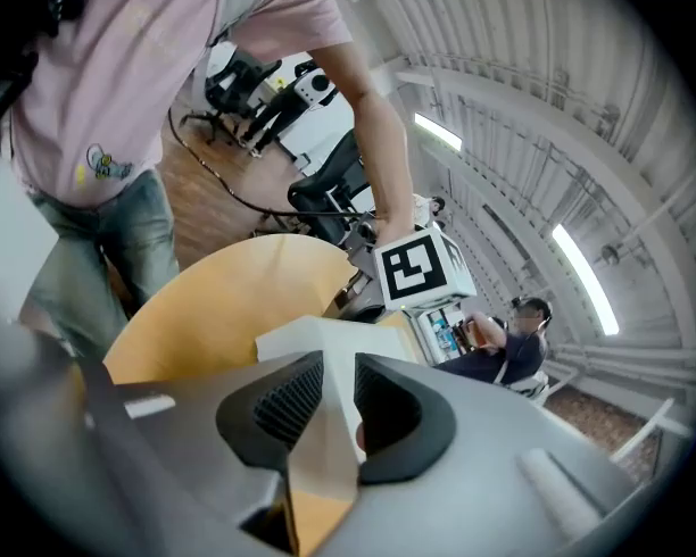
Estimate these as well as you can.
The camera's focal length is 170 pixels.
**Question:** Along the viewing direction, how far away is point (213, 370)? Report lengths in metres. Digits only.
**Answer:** 0.108

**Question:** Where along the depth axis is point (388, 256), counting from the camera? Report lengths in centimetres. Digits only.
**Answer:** 15.9

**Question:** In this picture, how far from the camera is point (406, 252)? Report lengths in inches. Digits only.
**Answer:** 5.9

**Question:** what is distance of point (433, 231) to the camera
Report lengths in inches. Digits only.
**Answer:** 5.5

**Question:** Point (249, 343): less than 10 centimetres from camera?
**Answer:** No.

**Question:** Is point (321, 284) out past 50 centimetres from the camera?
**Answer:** No.

